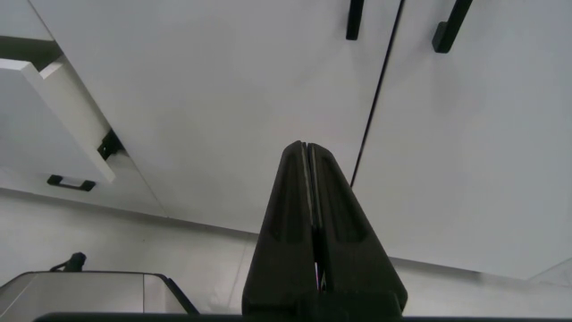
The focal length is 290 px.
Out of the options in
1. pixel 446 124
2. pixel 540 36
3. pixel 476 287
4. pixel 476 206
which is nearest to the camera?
pixel 540 36

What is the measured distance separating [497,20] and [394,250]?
530 mm

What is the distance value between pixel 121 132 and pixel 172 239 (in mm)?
381

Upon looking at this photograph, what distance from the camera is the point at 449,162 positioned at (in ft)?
1.436

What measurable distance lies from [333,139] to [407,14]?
19.1 cm

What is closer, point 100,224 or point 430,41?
point 430,41

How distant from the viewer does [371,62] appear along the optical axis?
32.9 centimetres

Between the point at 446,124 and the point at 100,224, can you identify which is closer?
the point at 446,124

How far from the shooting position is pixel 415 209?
1.788 ft

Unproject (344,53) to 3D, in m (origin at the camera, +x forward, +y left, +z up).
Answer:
(0.326, -0.066, 0.123)

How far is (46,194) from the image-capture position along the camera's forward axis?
718mm

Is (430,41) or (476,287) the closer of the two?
(430,41)

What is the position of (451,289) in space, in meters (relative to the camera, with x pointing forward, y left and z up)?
(0.711, -0.403, -0.305)

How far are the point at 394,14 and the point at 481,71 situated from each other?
119mm

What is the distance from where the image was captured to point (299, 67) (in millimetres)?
347

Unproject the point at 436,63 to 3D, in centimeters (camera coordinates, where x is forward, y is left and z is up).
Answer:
(31.9, -16.5, 10.9)

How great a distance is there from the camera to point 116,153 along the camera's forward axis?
0.534 meters

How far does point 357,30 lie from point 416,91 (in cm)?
11.6

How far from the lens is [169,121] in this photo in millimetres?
448

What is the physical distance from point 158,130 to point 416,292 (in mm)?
674

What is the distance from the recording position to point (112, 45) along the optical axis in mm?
353

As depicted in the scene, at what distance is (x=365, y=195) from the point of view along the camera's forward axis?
528mm

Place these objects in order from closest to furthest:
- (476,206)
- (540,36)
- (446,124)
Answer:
(540,36) → (446,124) → (476,206)
